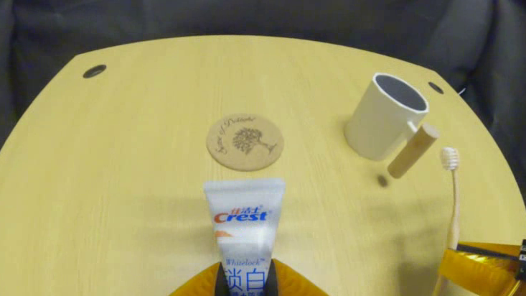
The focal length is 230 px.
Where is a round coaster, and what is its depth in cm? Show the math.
Pixel: (244, 135)
Endpoints: (207, 142), (283, 142)
Size in the image = 283 − 207 = 76 px
Physical size ≈ 9.6 cm
Distance = focal length × physical size / size in the image = 230 × 9.6 / 76 = 29.1 cm
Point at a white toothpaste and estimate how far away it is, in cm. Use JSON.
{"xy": [244, 200], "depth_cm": 11.3}
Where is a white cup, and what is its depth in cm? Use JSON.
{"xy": [391, 110], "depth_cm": 20.7}
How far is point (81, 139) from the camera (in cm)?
27.8
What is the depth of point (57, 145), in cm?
26.9
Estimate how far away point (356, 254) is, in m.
0.200
